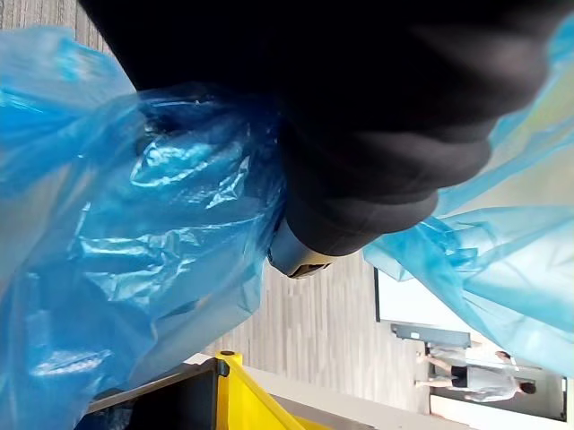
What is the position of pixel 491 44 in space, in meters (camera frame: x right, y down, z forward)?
(0.034, -0.031, 0.047)

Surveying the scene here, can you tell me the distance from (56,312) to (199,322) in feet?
0.17

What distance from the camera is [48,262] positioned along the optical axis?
3.99 inches

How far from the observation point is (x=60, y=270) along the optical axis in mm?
101

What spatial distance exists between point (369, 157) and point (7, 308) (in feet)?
0.46

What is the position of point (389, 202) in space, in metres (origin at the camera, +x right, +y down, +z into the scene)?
(0.029, -0.006, 0.081)

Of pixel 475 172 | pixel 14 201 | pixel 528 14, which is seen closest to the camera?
pixel 528 14

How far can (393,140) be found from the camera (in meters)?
0.06

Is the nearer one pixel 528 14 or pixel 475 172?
pixel 528 14

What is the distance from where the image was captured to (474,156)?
0.226ft

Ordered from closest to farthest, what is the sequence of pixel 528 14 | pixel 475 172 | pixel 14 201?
pixel 528 14, pixel 475 172, pixel 14 201

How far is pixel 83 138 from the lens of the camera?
0.12 metres

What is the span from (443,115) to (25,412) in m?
0.17

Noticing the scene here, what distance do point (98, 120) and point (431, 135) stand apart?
11.8cm

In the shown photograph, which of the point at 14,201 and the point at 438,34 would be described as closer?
the point at 438,34

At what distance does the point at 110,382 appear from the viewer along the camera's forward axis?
0.360 ft

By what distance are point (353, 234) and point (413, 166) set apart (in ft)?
0.11

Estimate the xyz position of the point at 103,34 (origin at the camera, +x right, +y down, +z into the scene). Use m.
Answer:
(-0.068, -0.068, 0.096)

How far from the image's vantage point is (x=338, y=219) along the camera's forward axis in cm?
8.8

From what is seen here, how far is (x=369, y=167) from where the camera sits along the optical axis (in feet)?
0.22

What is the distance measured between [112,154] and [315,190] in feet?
0.25

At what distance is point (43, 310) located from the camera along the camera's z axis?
0.10m
